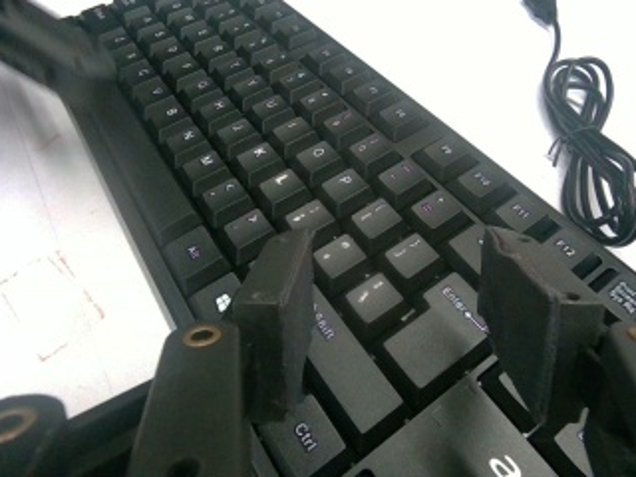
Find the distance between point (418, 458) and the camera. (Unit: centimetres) 11
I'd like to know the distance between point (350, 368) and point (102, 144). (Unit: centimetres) 15
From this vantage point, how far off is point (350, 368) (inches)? 5
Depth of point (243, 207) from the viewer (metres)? 0.16
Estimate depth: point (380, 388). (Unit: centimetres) 12
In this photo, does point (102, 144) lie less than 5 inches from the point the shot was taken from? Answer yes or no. no
